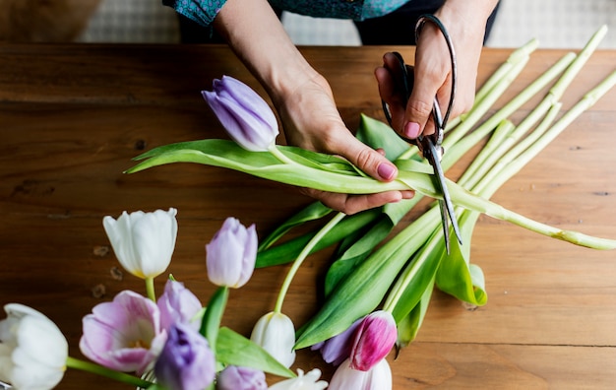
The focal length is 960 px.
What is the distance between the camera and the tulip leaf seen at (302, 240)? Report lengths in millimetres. 890 millimetres.
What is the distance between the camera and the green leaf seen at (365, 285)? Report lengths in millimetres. 854 millimetres.
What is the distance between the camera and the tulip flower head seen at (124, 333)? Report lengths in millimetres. 627 millimetres.
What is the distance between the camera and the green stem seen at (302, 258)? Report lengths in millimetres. 867 millimetres.
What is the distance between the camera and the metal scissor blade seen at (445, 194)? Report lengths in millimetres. 815 millimetres.
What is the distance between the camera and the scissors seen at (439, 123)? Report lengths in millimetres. 827 millimetres.
